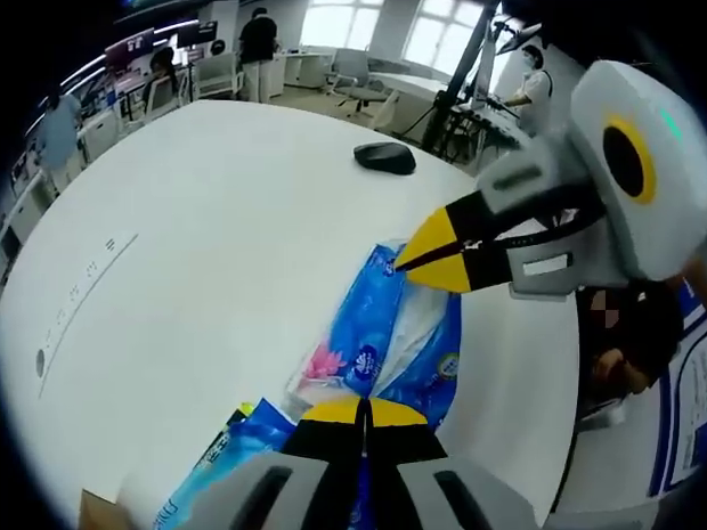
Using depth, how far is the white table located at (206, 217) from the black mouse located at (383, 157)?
about 0.253 metres

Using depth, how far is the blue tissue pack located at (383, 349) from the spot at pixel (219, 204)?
about 0.245 metres

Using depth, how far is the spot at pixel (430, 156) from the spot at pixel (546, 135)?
about 0.379 metres

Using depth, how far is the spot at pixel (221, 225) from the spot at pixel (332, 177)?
about 0.156 metres

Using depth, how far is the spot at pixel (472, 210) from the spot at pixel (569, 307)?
about 0.313 metres

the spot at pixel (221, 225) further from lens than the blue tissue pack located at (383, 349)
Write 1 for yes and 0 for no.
1

